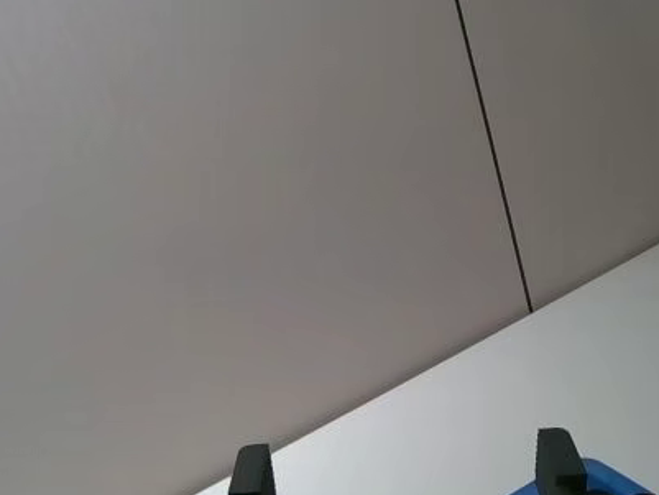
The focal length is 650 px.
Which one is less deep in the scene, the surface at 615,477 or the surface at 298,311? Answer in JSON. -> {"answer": "surface at 615,477"}
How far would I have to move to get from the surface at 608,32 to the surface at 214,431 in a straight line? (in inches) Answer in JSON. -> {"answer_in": 21.0}
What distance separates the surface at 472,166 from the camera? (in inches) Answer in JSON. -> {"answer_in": 23.5}
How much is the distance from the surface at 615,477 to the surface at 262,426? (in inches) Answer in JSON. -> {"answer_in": 12.4}
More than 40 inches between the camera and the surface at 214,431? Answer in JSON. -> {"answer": false}
